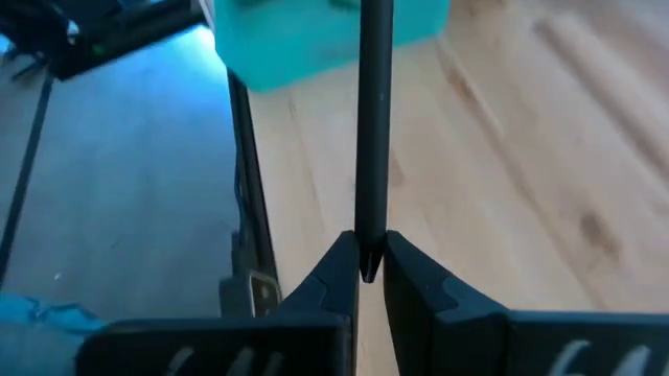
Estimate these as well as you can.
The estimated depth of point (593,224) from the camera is 25.4 cm.
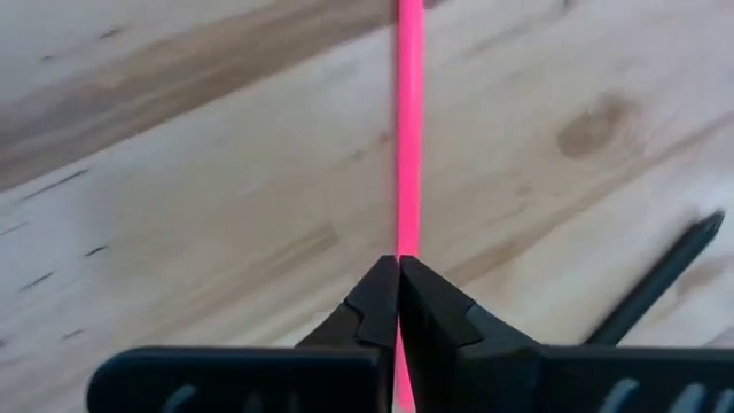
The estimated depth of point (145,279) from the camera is 11.3 cm.
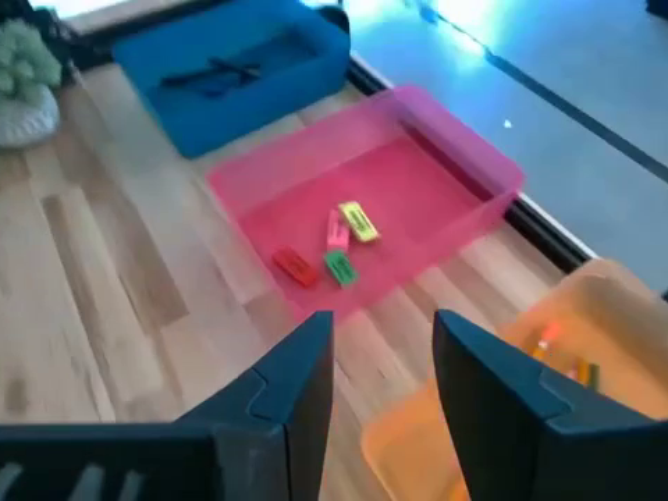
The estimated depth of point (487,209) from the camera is 40.5 cm.
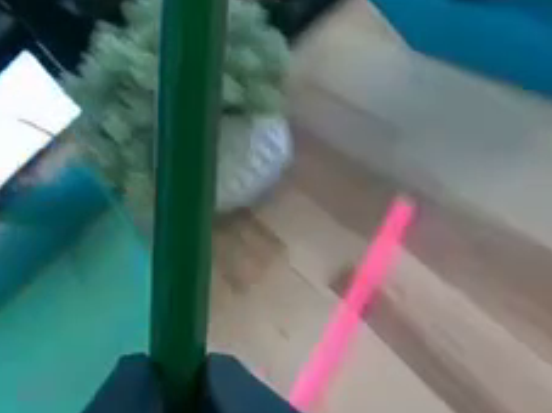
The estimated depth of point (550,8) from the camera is 52.4 cm.
